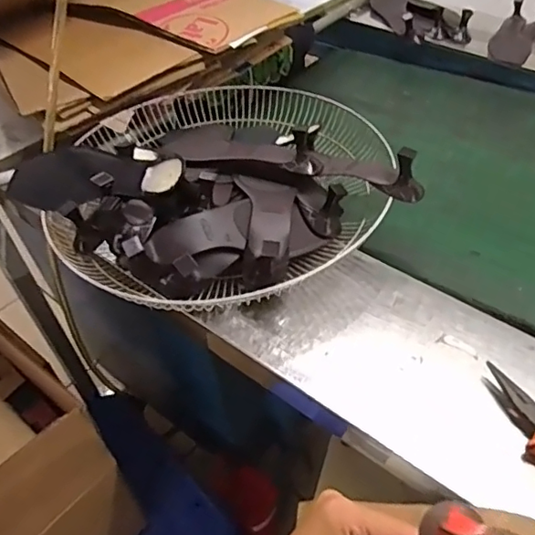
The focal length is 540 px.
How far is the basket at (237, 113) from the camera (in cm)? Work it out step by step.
Edge pixels: (42, 226), (394, 156)
Real size ≈ 47.6 cm
Size in pixels = sqrt((394 - 42)^2 + (226 - 156)^2) = 359 px
Depth = focal length * real size / size in pixels = 540 * 47.6 / 359 = 71.6 cm
